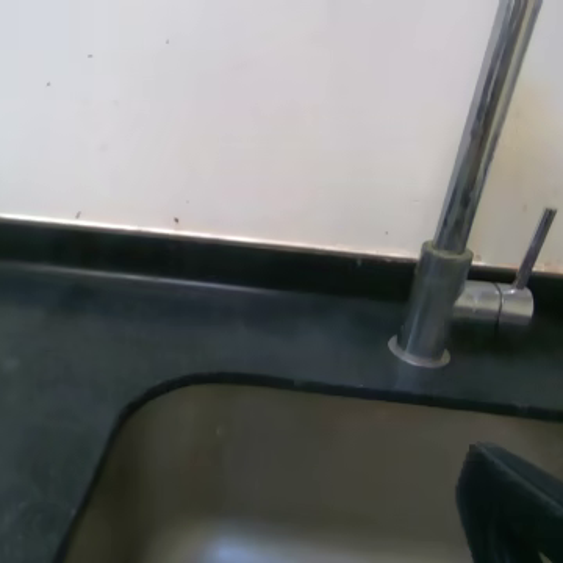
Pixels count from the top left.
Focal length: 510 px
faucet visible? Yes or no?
Yes
